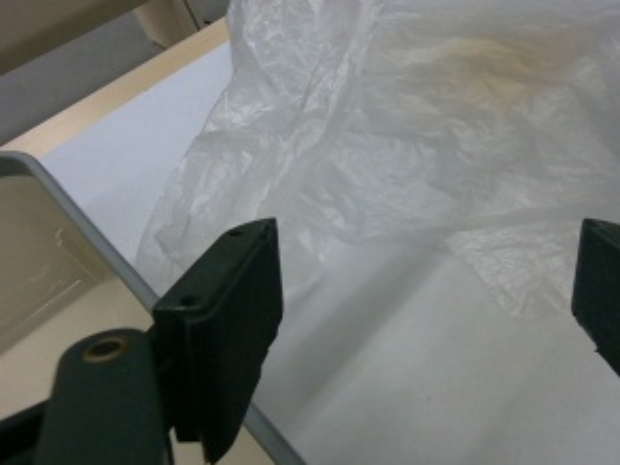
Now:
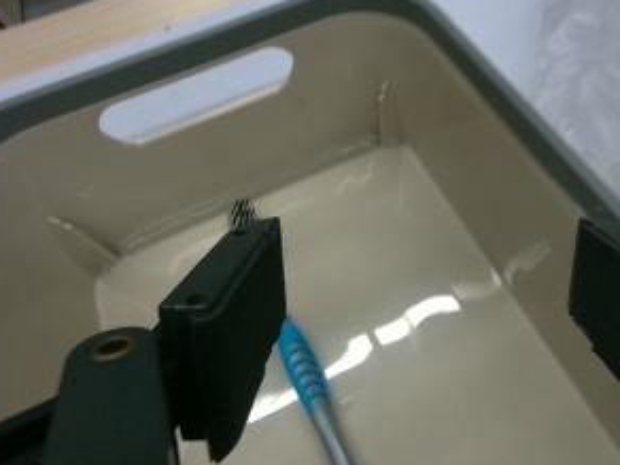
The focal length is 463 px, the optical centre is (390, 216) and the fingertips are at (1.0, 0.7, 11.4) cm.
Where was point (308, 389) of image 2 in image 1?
out of view
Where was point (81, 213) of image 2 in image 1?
out of view
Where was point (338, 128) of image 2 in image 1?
[40, 283]
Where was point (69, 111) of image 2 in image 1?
out of view
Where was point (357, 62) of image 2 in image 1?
[17, 222]
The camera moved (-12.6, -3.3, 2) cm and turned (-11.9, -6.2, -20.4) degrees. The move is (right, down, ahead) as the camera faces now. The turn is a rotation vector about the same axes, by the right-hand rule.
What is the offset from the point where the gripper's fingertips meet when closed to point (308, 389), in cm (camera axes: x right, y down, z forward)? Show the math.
Match in image 1: out of view, so can't triangulate
Depth by eye ≈ 17.7 cm
Right of the camera = (x - centre x) × depth / focal length = (308 - 390) × 17.7 / 463 = -3.1 cm
Down from the camera = (y - centre y) × depth / focal length = (389 - 216) × 17.7 / 463 = 6.6 cm
Offset = (right, down, depth) - fingertips = (-3.1, 6.6, 17.7) - (1.0, 0.7, 11.4) = (-4.1, 5.9, 6.3) cm
Would the fingertips close on that exact spot? no
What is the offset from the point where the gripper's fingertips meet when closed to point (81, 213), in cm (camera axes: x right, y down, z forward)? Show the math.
Match in image 1: out of view, so can't triangulate
Depth by eye ≈ 20.3 cm
Right of the camera ≈ -13.7 cm
Down from the camera ≈ -0.2 cm
Offset = (right, down, depth) - fingertips = (-13.7, -0.2, 20.3) - (1.0, 0.7, 11.4) = (-14.7, -0.9, 8.9) cm
Would the fingertips close on that exact spot? no
